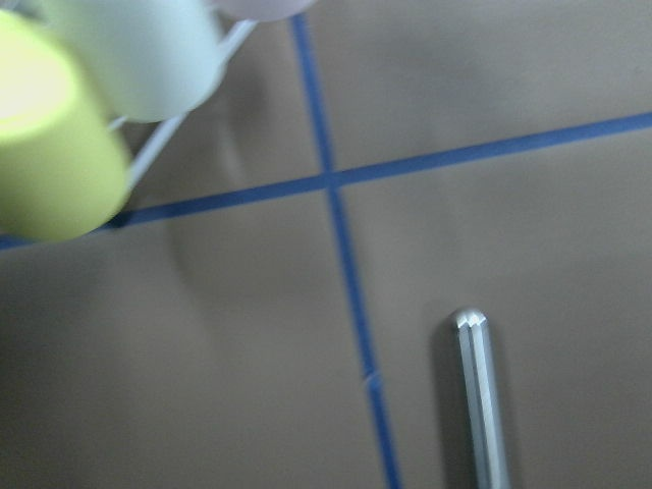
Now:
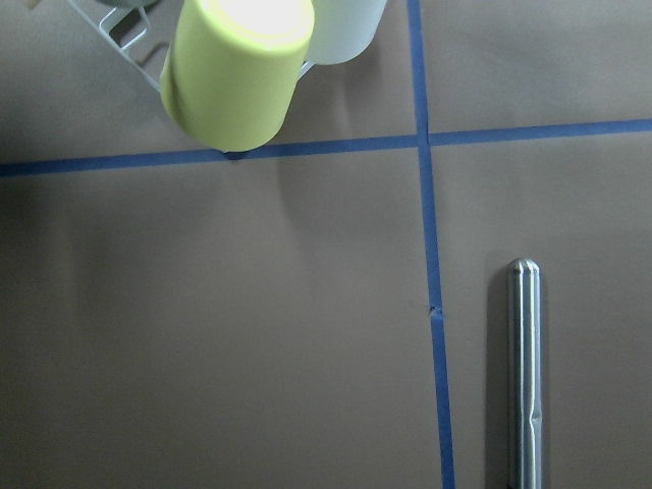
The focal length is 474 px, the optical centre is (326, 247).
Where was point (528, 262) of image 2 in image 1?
[472, 313]
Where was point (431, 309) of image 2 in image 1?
[365, 376]
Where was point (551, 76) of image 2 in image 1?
[477, 84]
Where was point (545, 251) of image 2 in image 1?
[491, 295]
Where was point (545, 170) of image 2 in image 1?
[481, 198]
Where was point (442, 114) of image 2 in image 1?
[350, 146]
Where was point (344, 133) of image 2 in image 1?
[237, 183]
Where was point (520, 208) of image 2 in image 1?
[455, 247]
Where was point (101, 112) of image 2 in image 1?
out of view
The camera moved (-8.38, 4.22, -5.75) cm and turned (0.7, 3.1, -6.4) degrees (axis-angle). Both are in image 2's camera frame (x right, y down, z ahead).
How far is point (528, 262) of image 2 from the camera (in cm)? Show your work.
Same point in image 1: (472, 313)
Lens distortion: small
With the camera's turn undone = (472, 313) rotated by (-0.7, -3.1, 6.4) degrees = (436, 332)
Parallax in x = 436 - 528 = -92 px
Pixels from centre = 436 - 326 = 110 px
Depth = (focal length · move right - pixels from centre · move ahead) / parallax = (474 · (-8.38) - 110 · (-5.75)) / (-92) = (-3972.12 - (-632.5)) / (-92) = -3339.62 / (-92) = 36.3 cm
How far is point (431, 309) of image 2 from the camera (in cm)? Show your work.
Same point in image 1: (365, 376)
Lens distortion: small
With the camera's turn undone = (365, 376) rotated by (-0.7, -3.1, 6.4) degrees = (324, 384)
Parallax in x = 324 - 431 = -107 px
Pixels from centre = 324 - 326 = -2 px
Depth = (focal length · move right - pixels from centre · move ahead) / parallax = (474 · (-8.38) - (-2) · (-5.75)) / (-107) = (-3972.12 - 11.5) / (-107) = -3983.62 / (-107) = 37.2 cm
